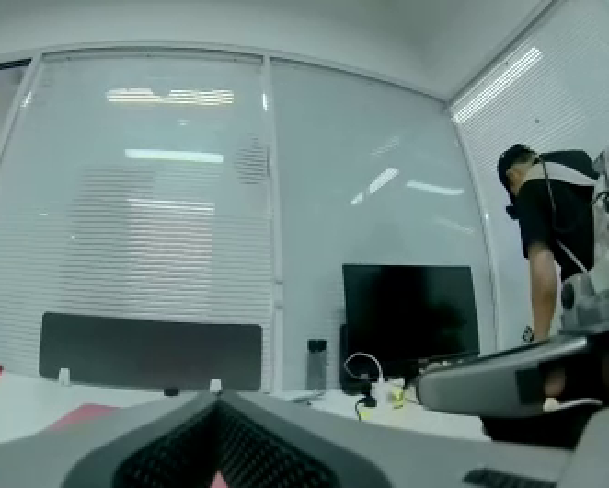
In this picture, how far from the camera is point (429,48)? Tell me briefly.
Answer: Looks like 2145 mm.
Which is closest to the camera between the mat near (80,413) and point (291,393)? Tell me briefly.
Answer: Pretty sure it's the mat near (80,413).
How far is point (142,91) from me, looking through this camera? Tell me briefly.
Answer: It's 1076 mm away.
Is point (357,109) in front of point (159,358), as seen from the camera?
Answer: no
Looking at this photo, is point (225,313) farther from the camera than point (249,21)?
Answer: no
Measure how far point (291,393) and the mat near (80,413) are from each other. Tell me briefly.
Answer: approx 690 mm
